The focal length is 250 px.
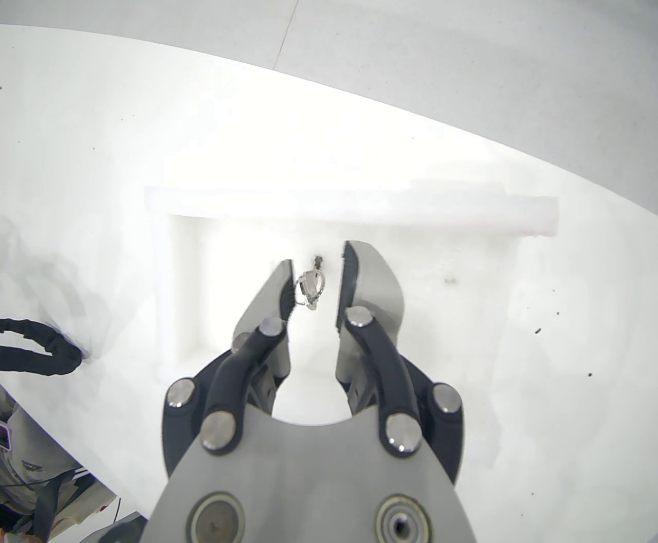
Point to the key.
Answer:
(311,286)

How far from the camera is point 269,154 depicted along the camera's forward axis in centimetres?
19.7

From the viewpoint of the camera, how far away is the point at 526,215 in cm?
12.2

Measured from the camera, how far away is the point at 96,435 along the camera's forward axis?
1.073 ft

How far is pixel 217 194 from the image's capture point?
0.527 ft

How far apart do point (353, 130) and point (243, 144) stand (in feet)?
0.301

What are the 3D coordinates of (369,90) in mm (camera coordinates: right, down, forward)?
(150, -520, 721)

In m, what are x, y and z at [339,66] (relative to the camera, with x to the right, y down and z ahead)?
(0.061, -0.606, 0.731)

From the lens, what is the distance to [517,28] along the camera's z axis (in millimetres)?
601

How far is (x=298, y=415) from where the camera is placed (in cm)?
23.0

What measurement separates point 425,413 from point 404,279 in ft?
0.367

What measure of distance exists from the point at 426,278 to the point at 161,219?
19.2cm

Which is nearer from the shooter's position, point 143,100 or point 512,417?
point 512,417

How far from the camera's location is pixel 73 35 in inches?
9.21

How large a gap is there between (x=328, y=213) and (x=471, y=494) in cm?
27.1

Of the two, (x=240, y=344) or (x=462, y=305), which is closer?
(x=240, y=344)

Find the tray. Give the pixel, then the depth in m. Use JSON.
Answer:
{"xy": [359, 205], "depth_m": 0.139}

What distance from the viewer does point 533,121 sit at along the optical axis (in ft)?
2.070

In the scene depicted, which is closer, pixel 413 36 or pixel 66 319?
pixel 66 319
